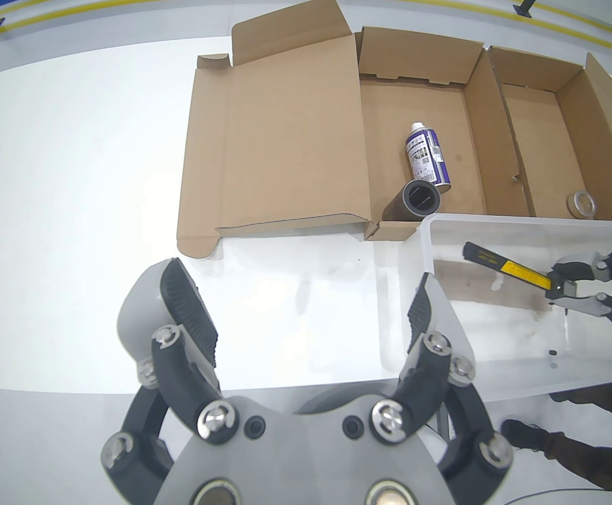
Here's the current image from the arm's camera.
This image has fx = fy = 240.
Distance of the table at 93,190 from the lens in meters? approximately 0.348 m
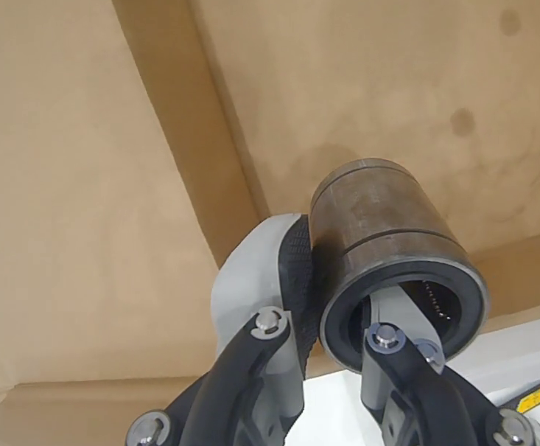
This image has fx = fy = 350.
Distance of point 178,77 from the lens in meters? approximately 0.177 m
